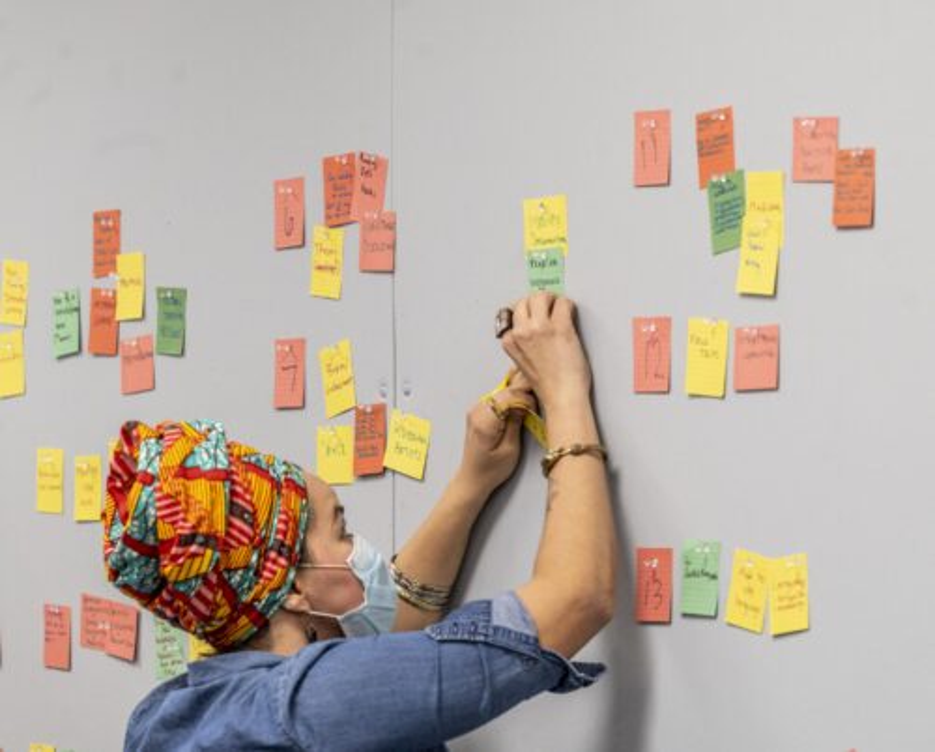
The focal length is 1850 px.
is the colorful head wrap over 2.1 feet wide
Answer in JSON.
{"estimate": false}
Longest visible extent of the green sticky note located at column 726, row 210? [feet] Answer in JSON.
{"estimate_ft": 0.3}
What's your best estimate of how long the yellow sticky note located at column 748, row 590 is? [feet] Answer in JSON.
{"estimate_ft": 0.3}
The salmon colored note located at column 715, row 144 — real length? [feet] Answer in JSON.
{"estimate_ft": 0.3}
